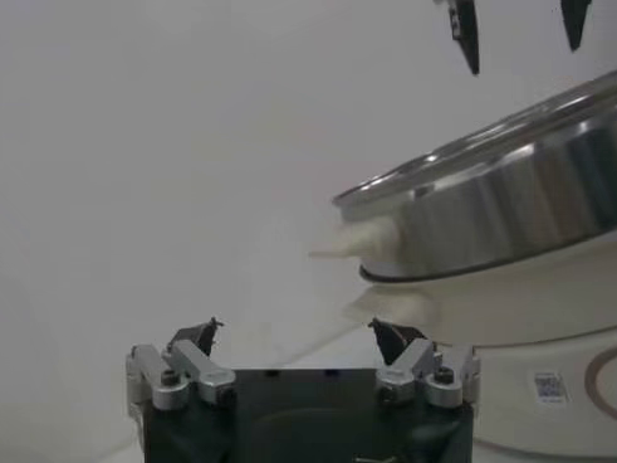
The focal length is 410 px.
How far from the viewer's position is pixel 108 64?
0.558 metres

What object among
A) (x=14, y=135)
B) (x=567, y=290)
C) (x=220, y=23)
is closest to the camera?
(x=567, y=290)

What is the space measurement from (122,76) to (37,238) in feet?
0.848

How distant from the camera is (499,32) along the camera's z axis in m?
0.725

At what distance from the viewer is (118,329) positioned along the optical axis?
587 mm

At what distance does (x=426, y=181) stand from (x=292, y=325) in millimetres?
440

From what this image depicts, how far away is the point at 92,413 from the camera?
0.585 meters

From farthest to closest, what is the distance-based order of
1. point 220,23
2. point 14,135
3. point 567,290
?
point 220,23
point 14,135
point 567,290

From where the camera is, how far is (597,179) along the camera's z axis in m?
0.227

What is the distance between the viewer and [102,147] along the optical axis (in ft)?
1.847

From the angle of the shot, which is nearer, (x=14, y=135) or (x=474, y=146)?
(x=474, y=146)

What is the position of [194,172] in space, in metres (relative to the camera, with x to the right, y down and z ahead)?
(-0.170, -0.086, 0.601)

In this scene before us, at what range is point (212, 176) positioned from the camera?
0.609m

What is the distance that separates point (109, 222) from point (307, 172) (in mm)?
303

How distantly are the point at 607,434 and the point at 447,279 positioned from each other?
0.118 m

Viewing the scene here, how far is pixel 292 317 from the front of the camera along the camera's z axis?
2.140ft

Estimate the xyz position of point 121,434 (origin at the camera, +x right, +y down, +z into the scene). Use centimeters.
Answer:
(-28.3, 30.6, 59.7)

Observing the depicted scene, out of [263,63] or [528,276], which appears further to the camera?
[263,63]

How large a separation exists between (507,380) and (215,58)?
547 millimetres

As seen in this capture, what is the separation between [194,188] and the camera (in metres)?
0.603

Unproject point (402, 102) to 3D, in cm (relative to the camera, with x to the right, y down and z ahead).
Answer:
(15.1, -20.8, 68.4)

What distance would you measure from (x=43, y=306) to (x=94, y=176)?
0.199 meters
